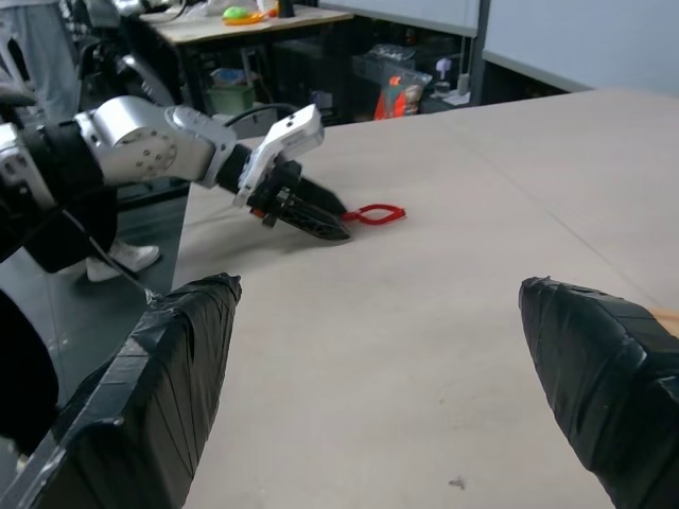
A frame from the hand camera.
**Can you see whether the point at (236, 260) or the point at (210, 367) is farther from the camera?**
the point at (236, 260)

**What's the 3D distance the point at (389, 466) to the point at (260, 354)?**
around 12 cm

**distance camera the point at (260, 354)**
around 31 cm

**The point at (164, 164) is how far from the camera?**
around 36 cm

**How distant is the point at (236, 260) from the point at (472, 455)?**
around 26 cm

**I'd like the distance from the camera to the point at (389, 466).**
around 23 cm

